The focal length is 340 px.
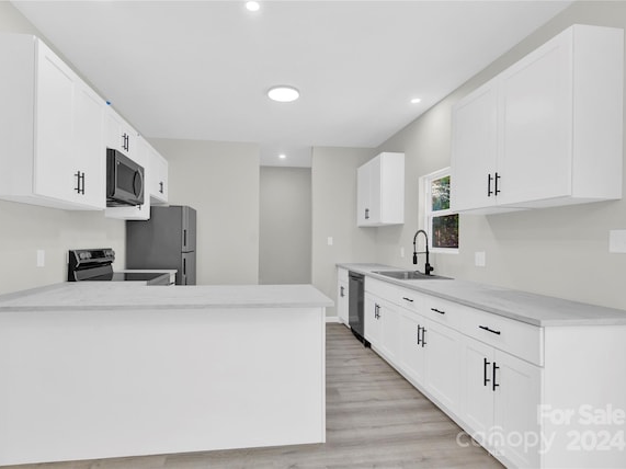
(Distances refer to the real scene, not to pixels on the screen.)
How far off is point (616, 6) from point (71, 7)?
316 cm

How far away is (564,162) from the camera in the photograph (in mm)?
1850

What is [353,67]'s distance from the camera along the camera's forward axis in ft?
9.46

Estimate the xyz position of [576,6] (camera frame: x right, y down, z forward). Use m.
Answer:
(1.58, -1.38, 2.14)

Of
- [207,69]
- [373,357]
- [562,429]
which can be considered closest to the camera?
[562,429]

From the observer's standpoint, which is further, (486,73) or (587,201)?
(486,73)

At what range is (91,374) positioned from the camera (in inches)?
72.5

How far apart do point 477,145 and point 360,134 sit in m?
2.41

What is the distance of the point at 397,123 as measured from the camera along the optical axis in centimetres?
429

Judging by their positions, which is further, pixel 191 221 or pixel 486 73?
pixel 191 221

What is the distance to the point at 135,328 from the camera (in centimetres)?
188

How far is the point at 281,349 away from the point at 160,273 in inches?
80.9

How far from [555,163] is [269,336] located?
1831mm

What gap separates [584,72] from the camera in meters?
1.84

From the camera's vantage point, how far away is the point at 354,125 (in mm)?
4345

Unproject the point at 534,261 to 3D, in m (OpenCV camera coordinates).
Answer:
(1.50, 0.18, 2.40)

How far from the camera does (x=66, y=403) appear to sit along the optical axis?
71.8 inches

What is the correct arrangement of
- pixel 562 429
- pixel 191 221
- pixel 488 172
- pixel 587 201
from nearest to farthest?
pixel 562 429 → pixel 587 201 → pixel 488 172 → pixel 191 221

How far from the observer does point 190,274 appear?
4.32 metres

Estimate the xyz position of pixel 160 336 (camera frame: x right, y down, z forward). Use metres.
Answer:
(-0.86, 0.57, 1.90)

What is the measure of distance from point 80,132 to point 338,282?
3.83 metres

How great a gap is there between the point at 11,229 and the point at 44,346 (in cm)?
79

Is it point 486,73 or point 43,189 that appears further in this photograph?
point 486,73
